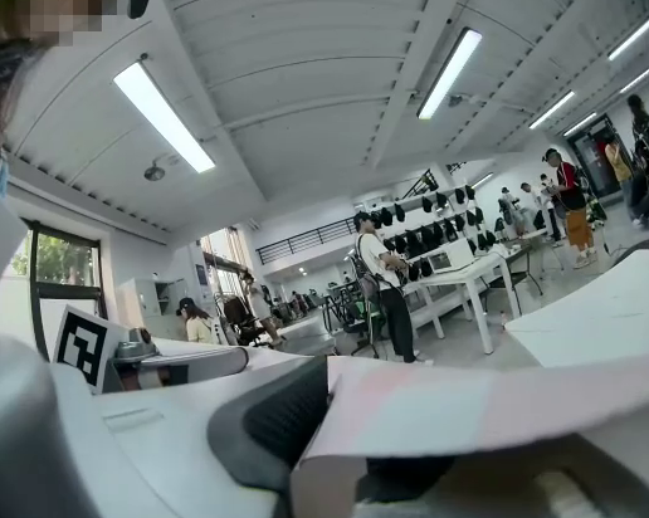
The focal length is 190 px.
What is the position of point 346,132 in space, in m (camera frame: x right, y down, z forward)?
(0.272, -1.708, 2.303)

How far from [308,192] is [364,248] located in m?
1.796

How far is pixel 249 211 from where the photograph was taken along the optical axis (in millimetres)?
3041

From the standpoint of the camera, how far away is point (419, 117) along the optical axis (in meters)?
1.808

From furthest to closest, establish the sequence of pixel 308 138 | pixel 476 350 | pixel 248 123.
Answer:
pixel 308 138, pixel 248 123, pixel 476 350

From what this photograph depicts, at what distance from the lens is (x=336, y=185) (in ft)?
10.320

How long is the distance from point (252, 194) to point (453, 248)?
2920mm

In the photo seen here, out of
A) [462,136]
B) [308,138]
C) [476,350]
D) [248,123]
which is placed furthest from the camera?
[462,136]

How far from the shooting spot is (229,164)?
7.082 ft

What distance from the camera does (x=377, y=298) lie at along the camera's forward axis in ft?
5.531

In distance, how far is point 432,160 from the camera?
3221 millimetres

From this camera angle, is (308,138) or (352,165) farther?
(352,165)

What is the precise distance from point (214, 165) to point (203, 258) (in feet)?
10.115

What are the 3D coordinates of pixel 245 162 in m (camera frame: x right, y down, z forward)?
(-1.030, -1.248, 2.270)

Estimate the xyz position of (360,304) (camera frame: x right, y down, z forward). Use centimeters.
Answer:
(44.8, 57.8, 231.8)

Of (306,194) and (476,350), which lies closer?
(476,350)

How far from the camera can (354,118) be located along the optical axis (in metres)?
2.084

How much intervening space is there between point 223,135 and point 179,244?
7.780 ft

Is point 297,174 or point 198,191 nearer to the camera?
point 198,191

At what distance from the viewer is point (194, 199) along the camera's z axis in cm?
251.1

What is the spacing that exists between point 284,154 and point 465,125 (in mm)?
3223

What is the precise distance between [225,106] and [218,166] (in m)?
0.850

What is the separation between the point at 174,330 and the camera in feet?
6.469
